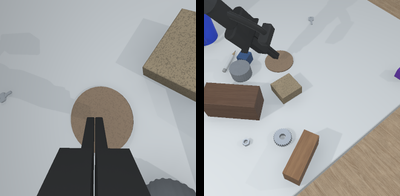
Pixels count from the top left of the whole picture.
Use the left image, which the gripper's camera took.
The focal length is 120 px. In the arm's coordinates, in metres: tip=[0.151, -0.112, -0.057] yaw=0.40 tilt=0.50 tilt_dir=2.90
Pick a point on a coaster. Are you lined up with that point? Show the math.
Coaster: at (105, 108)
Spot straight below the gripper: (101, 122)
Error right in the picture ≈ 0.004 m
Error up in the picture ≈ 0.018 m
Picture right, in the arm's axes = (cos(yaw), sin(yaw)) = (cos(0.40), sin(0.40)) = (0.921, 0.389)
Picture up, in the arm's axes = (-sin(yaw), cos(yaw)) = (-0.389, 0.921)
Move = error right * picture right + error up * picture up = 0.004 * (0.921, 0.389) + 0.018 * (-0.389, 0.921) = (-0.003, 0.018) m
New position = tip + move = (0.151, -0.112) + (-0.003, 0.018) = (0.148, -0.094) m
Length of the move = sqrt((-0.003)^2 + 0.018^2) = 0.018 m
Lined up (within 0.02 m)? 0.018 < 0.02, so yes
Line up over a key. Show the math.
Key: at (3, 96)
Spot straight below the gripper: (101, 122)
Error right in the picture ≈ -0.215 m
Error up in the picture ≈ 0.040 m
Picture right, in the arm's axes = (cos(yaw), sin(yaw)) = (cos(0.40), sin(0.40)) = (0.921, 0.389)
Picture up, in the arm's axes = (-sin(yaw), cos(yaw)) = (-0.389, 0.921)
Move = error right * picture right + error up * picture up = -0.215 * (0.921, 0.389) + 0.040 * (-0.389, 0.921) = (-0.214, -0.047) m
New position = tip + move = (0.151, -0.112) + (-0.214, -0.047) = (-0.063, -0.159) m
Length of the move = sqrt((-0.214)^2 + (-0.047)^2) = 0.219 m
Already lined up (within 0.02 m)? 0.219 >= 0.02, so no
